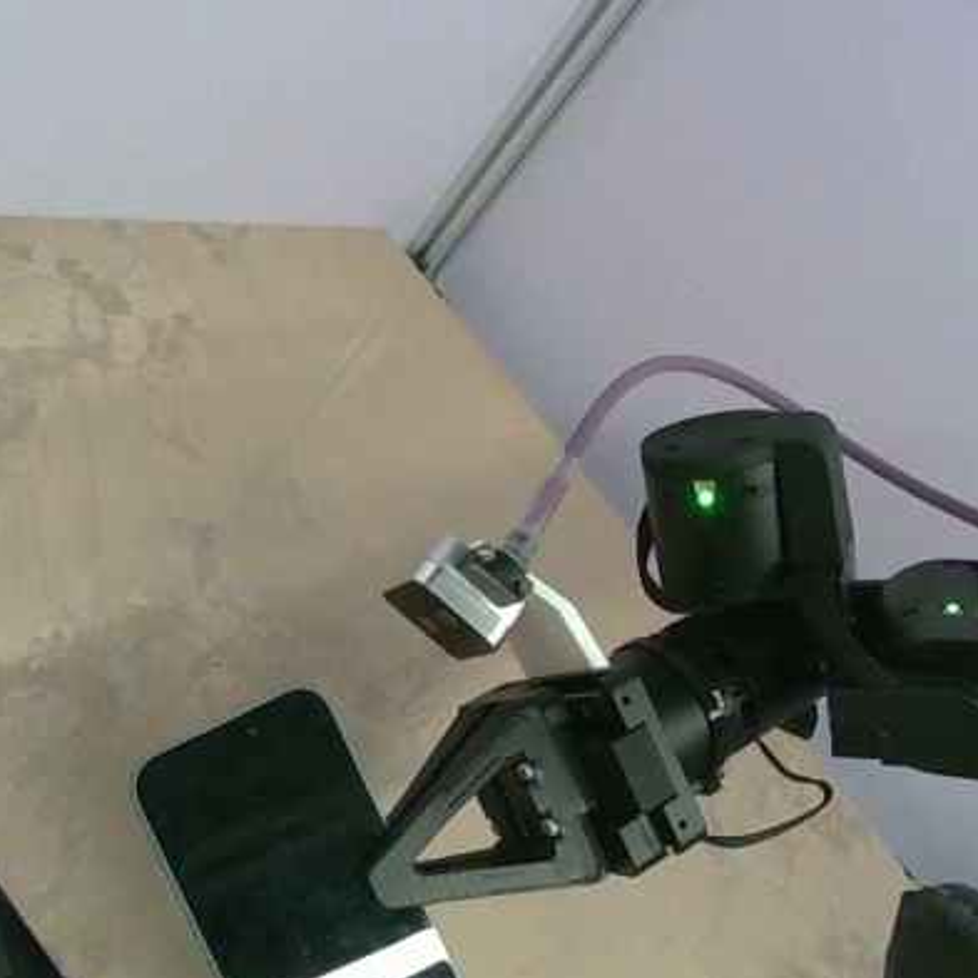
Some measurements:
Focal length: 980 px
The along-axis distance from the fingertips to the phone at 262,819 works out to 0.18 metres.
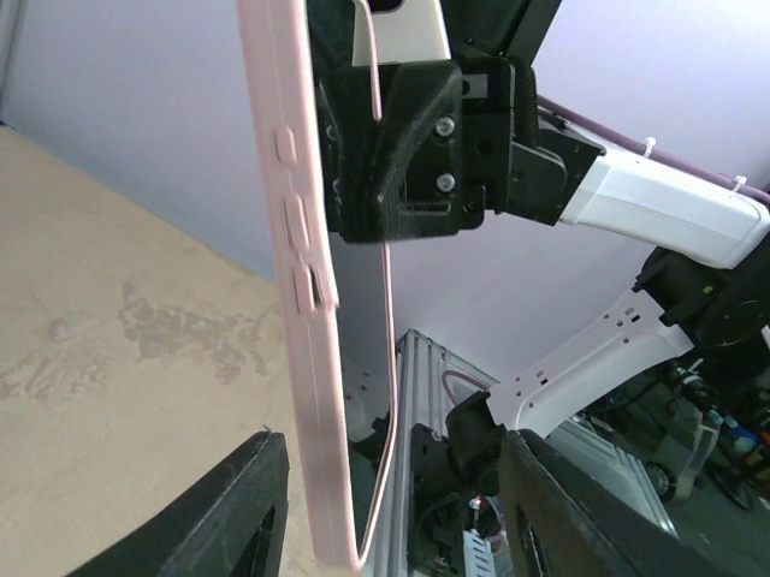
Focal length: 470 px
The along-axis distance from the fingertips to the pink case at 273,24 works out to 0.02 metres.
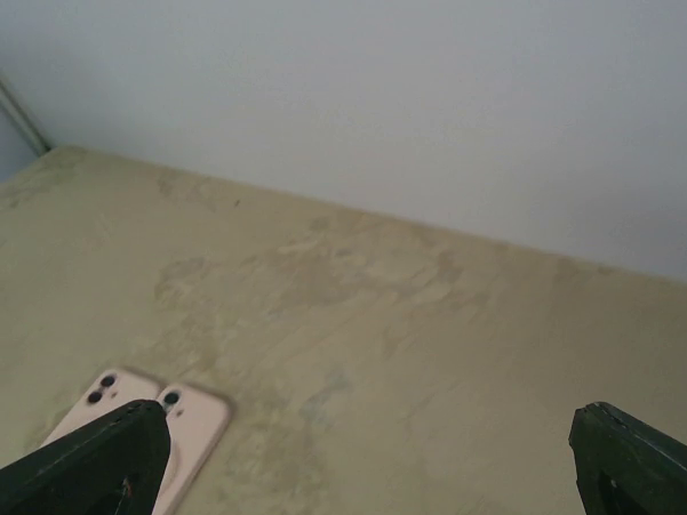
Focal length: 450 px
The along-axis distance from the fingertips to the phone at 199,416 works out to 0.23 metres.
